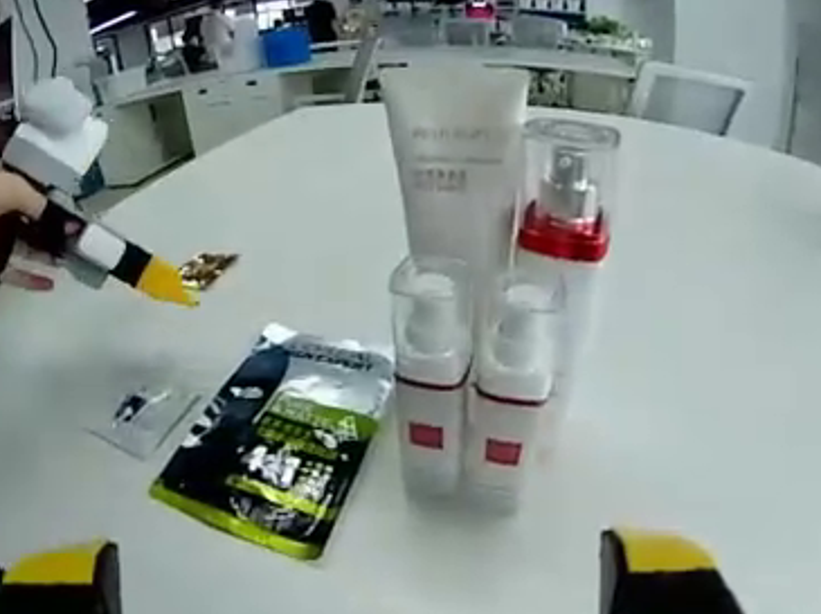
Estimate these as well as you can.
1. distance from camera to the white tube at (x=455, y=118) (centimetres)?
17.2 centimetres
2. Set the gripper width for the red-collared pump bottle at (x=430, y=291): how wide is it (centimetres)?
2.6 centimetres
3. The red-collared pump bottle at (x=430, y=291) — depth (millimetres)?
161 millimetres
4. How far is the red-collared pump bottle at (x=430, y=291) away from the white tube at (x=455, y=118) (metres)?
0.074 metres
